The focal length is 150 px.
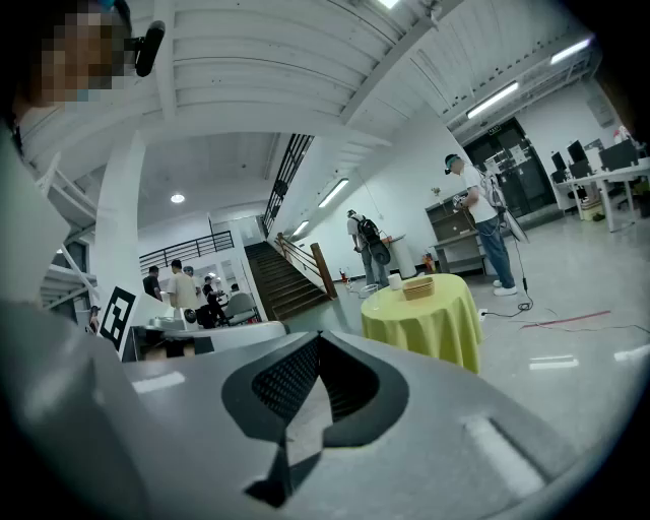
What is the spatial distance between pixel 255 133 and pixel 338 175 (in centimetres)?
323.5

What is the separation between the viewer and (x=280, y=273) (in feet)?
13.347

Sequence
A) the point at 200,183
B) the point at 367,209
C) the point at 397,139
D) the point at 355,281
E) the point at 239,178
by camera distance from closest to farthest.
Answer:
the point at 397,139
the point at 367,209
the point at 355,281
the point at 200,183
the point at 239,178

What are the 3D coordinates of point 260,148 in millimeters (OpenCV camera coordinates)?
(-2170, -3790, 4476)

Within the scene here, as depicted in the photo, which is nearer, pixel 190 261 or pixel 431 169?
pixel 431 169

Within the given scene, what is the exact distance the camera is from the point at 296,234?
211.02 inches

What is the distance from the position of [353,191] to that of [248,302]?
3.086 metres

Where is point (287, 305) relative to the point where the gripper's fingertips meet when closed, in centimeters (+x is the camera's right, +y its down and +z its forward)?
(-68.9, 88.5, 282.6)

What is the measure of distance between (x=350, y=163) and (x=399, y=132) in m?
1.099

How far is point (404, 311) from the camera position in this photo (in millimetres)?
599

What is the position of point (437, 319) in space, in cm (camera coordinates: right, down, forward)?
(43.7, 23.6, 48.8)

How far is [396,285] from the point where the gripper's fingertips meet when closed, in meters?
0.920

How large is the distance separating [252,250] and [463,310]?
5.985 metres

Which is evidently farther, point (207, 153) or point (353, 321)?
point (207, 153)

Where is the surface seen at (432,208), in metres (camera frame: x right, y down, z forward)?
(1.710, -0.772, 2.062)

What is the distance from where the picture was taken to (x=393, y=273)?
306.3 cm

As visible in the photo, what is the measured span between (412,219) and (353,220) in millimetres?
1069

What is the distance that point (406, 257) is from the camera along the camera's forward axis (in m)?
2.363

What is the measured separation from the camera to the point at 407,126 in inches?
75.02

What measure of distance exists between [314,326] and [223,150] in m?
5.624

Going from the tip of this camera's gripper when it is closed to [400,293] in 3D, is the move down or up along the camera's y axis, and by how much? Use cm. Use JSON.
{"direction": "down", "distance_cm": 15.2}

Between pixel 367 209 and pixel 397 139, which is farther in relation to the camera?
pixel 367 209

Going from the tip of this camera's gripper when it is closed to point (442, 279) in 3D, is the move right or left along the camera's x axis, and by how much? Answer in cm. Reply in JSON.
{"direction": "right", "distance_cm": 68.2}

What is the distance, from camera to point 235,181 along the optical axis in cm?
557.8

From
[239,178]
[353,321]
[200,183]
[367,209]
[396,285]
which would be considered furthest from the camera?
[239,178]

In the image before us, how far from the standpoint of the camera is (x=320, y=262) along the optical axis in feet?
10.343

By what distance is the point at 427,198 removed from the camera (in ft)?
6.980
